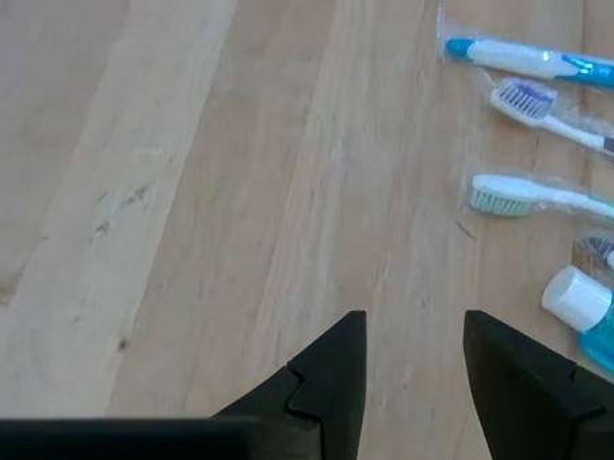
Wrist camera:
> If the end effector should aim straight at the toothbrush near <522, 99>, what in-plane move is needed?
About 0.062 metres to the right and 0.051 metres up.
> how far do the fingers have to go forward to get to the toothbrush near <522, 99>
0.129 metres forward.
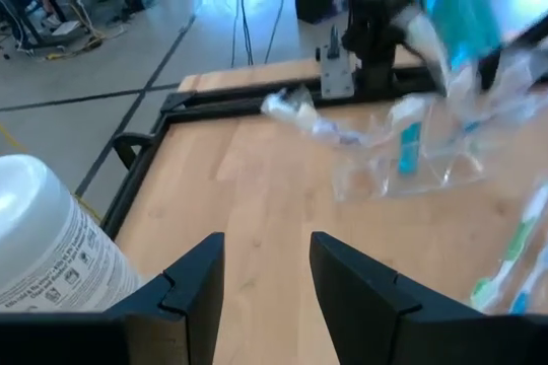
> If the end effector should aim straight at the toothbrush near <486, 290>, what in-plane move is needed?
About 0.210 metres to the right and 0.128 metres down.
> how far do the fingers have to go forward to get to the toothbrush near <486, 290>
0.141 metres forward.
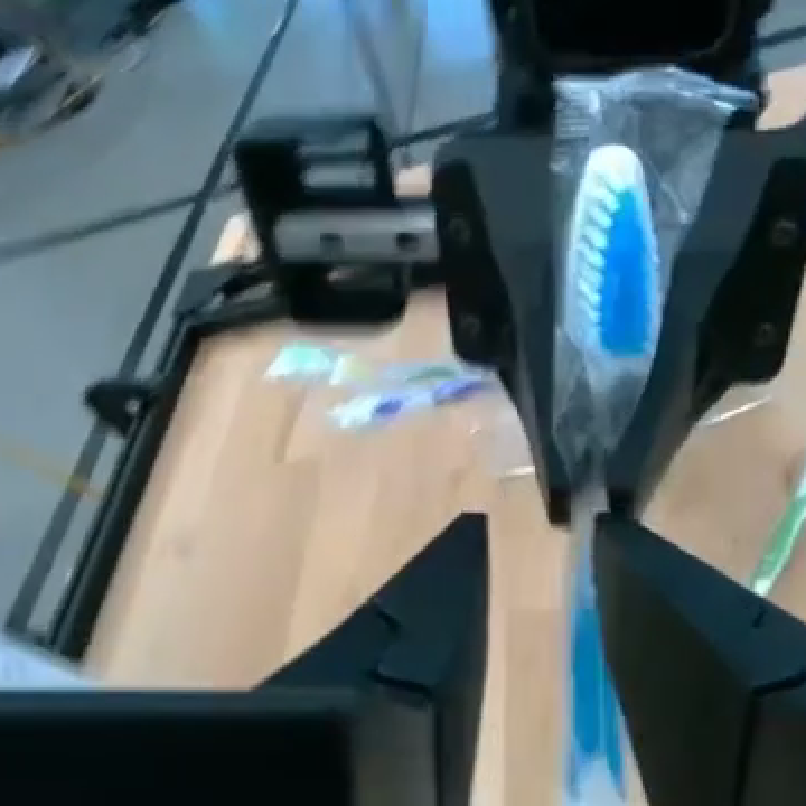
> If the end effector should aim straight at the blue-bristled toothbrush near <610, 258>, what in-plane move is needed?
About 0.012 metres to the right and 0.039 metres up.
> how far do the fingers have to go forward to get to the blue-bristled toothbrush near <610, 258>
0.018 metres forward.
